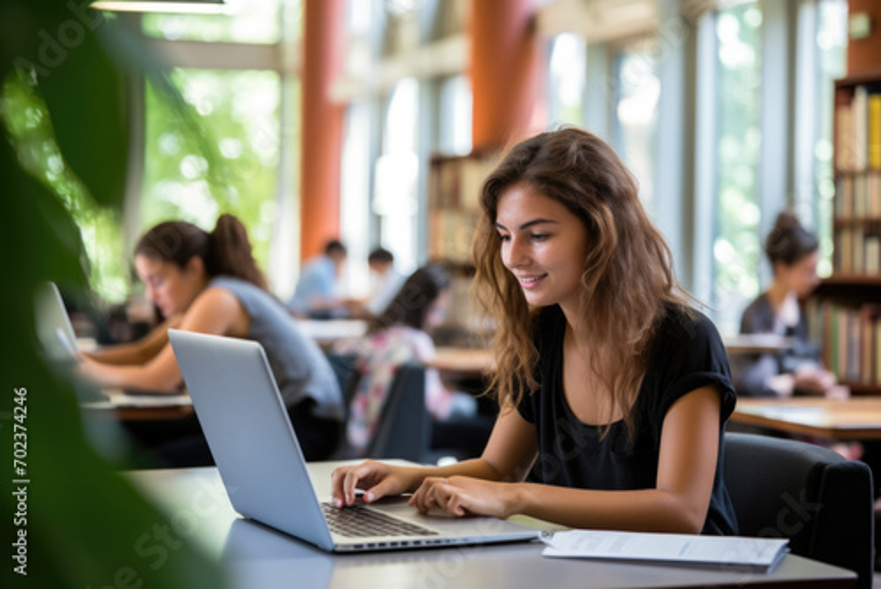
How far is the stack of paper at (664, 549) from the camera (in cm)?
138.8
